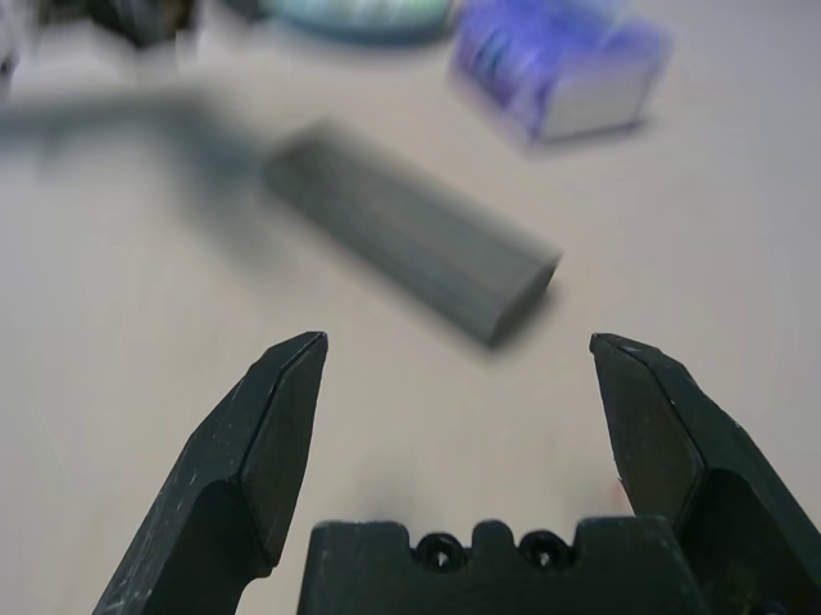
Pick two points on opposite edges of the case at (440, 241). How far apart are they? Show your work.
Physical size ≈ 15.2 cm
Endpoints: (291, 137), (531, 305)
Apparent size = √((531 - 291)² + (305 - 137)²) = 293 px
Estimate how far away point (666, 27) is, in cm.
53.4
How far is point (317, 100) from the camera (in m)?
0.345
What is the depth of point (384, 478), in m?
0.179
